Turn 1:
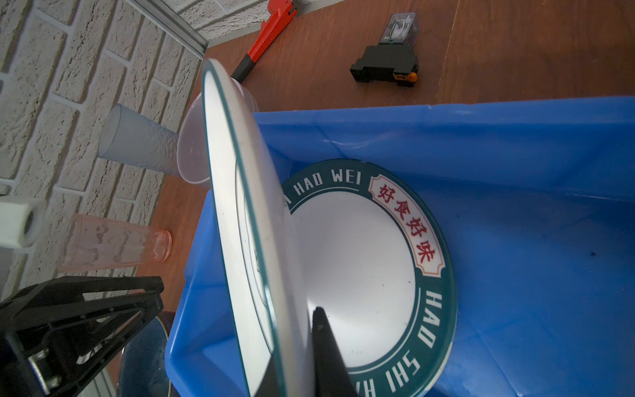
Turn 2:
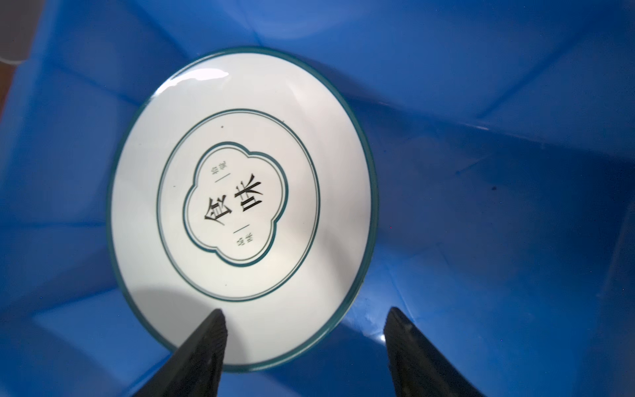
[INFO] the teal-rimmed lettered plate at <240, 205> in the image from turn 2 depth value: 16.5 centimetres.
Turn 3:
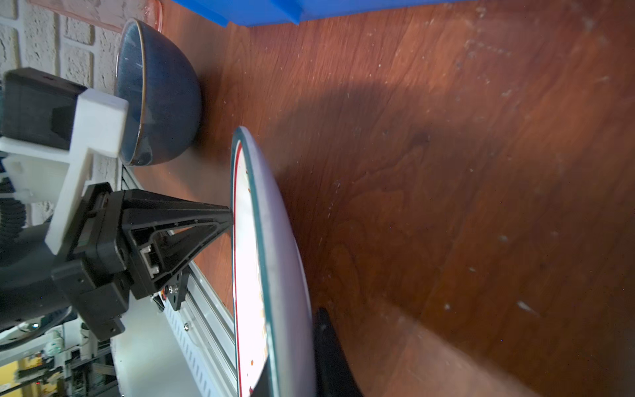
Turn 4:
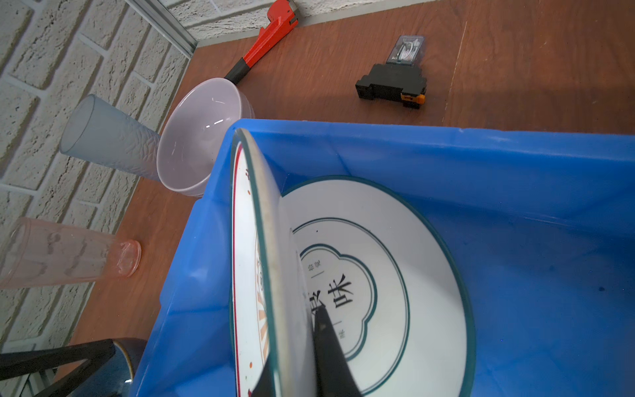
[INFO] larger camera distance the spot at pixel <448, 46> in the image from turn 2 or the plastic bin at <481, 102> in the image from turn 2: The plastic bin at <481, 102> in the image from turn 2.
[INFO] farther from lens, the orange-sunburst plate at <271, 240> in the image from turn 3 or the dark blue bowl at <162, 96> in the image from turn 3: The dark blue bowl.
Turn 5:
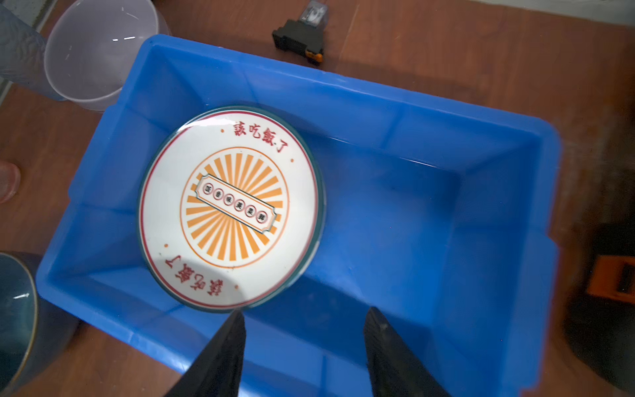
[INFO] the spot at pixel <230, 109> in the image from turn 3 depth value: 22.9 centimetres.
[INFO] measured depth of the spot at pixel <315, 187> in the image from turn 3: 15.9 centimetres.
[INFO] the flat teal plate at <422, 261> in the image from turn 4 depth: 15.7 centimetres.
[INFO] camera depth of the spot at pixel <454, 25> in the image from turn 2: 9.3 centimetres.
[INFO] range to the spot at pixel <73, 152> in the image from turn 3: 13.6 centimetres.
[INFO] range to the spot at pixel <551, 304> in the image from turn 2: 13.7 centimetres.
